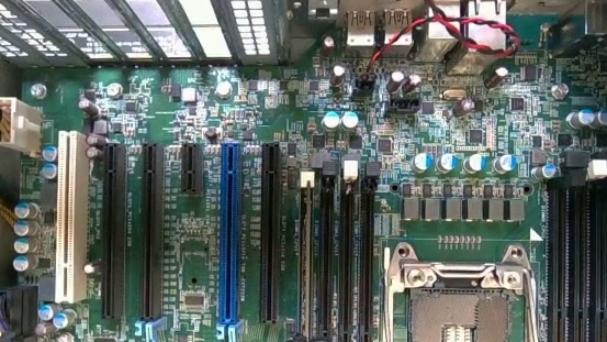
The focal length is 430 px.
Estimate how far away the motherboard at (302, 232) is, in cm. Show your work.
Physical size ≈ 27.0 cm
Endpoints: (17, 248), (547, 220)
Apparent size = √((547 − 17)² + (248 − 220)²) = 531 px
Depth = focal length × physical size ÷ apparent size = 430 × 27.0 ÷ 531 = 21.9 cm
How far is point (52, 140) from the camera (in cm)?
22.9
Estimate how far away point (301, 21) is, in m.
0.21
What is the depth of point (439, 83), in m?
0.22
